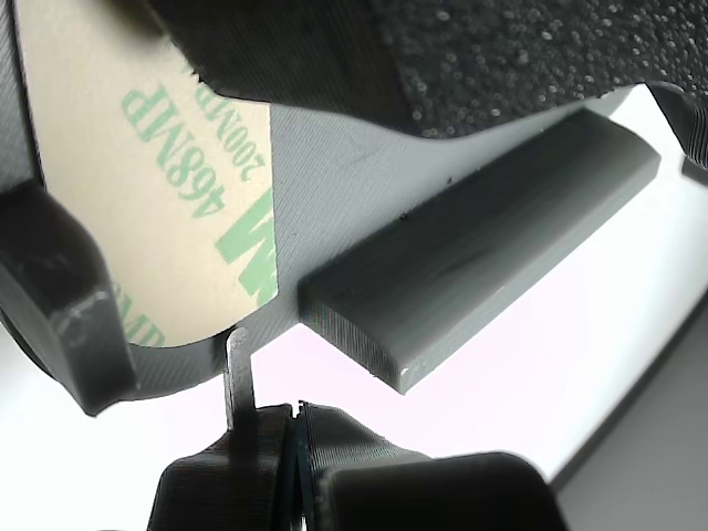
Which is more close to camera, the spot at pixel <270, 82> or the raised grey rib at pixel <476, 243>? The spot at pixel <270, 82>.
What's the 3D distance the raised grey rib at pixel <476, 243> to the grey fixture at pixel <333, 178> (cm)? 3 cm.
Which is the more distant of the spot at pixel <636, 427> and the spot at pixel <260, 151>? The spot at pixel <636, 427>.
